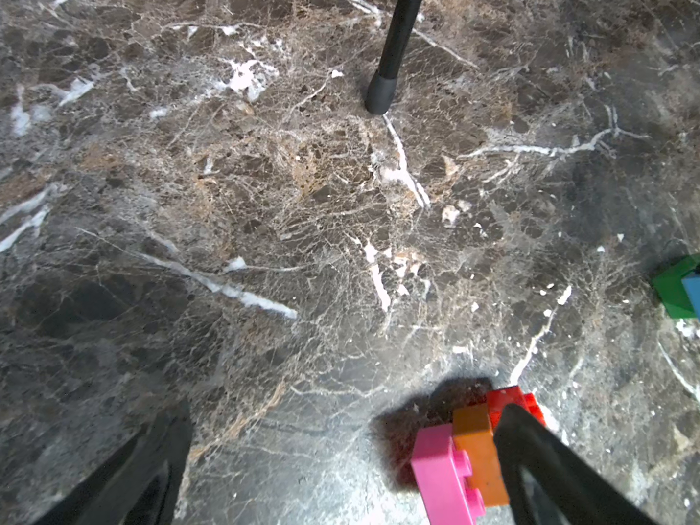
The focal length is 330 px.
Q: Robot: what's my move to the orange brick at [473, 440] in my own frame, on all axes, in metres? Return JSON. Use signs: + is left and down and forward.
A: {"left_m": -0.066, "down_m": 0.067, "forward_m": 0.037}
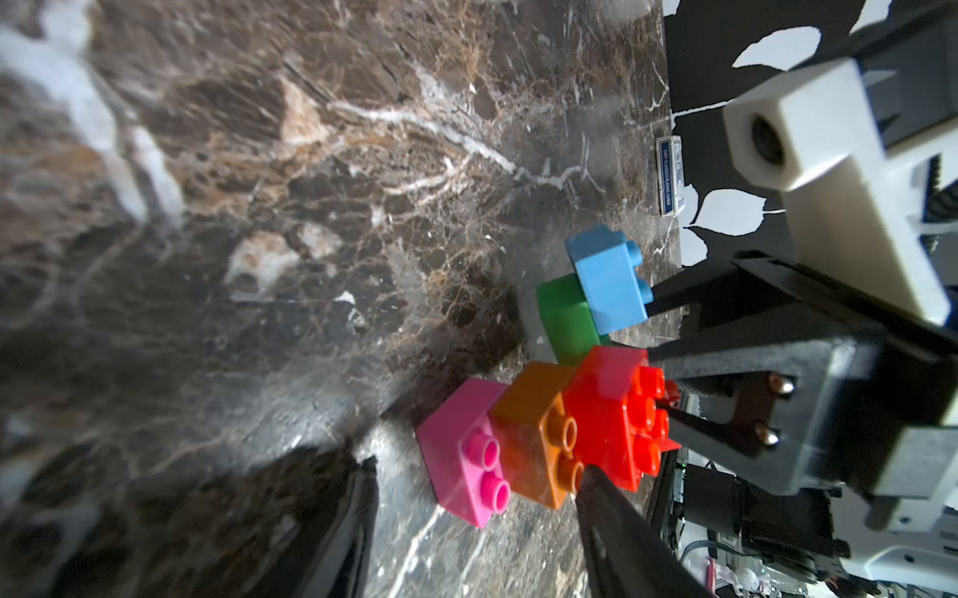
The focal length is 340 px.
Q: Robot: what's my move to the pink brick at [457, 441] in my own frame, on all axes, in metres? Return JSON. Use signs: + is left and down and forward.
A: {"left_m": 0.004, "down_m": -0.004, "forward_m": 0.009}
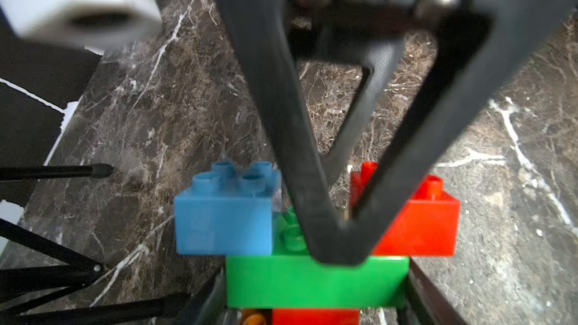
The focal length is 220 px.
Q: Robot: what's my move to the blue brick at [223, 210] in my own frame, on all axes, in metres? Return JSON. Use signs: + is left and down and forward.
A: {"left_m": 0.029, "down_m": -0.036, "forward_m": -0.008}
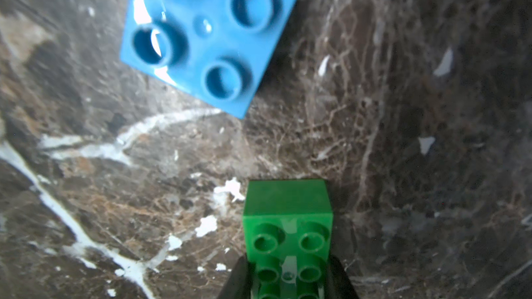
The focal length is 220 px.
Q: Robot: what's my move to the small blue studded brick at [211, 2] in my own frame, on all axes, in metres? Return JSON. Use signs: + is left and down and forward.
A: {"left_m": 0.016, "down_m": -0.092, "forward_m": -0.006}
